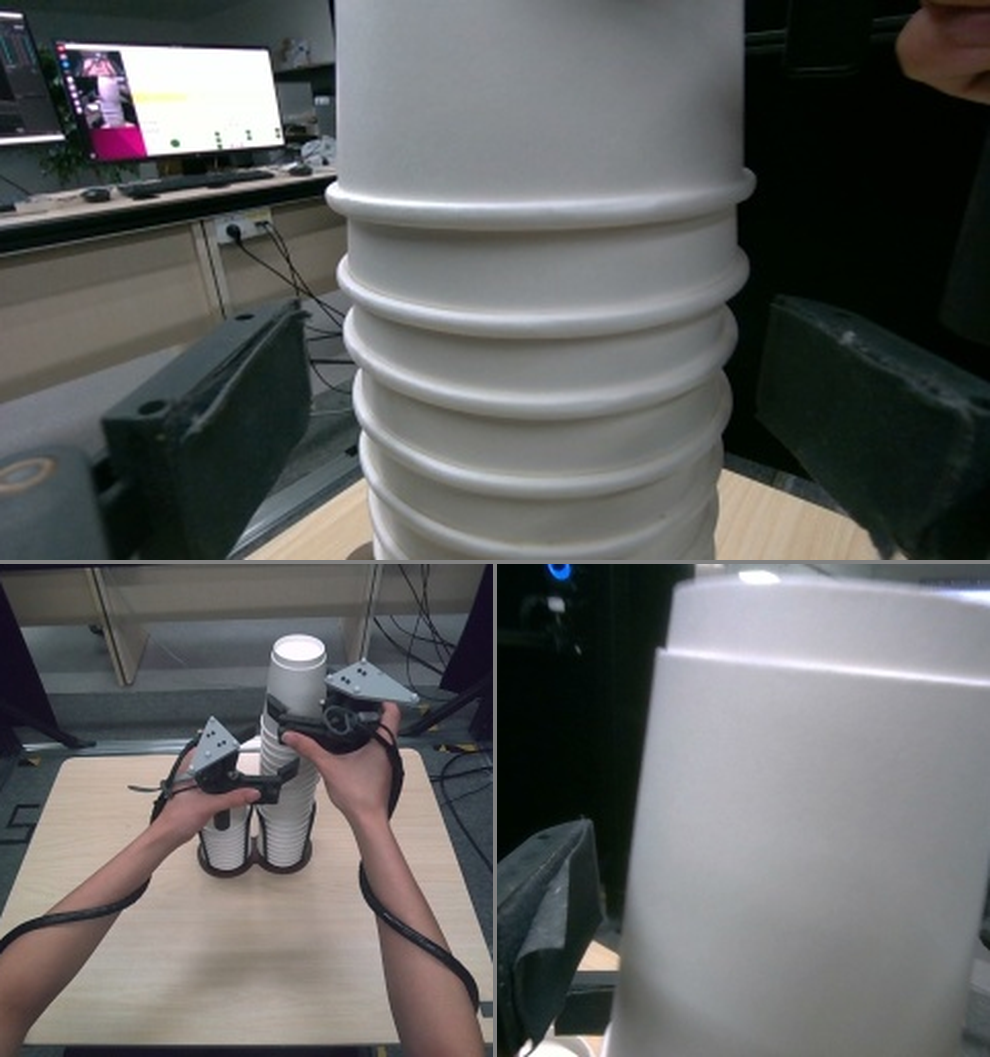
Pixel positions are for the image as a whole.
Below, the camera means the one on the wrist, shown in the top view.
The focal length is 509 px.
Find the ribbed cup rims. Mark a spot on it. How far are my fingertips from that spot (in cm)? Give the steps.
Where the fingertips would meet: pixel (538, 313), depth ≈ 11.4 cm
Ribbed cup rims: pixel (543, 350), depth ≈ 6.5 cm
Forward = object depth - fingertip depth = 6.5 - 11.4 = -4.9 cm
Right of the fingertips ≈ -0.3 cm
Down from the fingertips ≈ 0.2 cm
Distance = √(forward² + right² + down²) = √((-4.9)² + (-0.3)² + 0.2²) = 4.9 cm
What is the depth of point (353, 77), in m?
0.069
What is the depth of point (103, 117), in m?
1.502
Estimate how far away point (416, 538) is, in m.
0.082
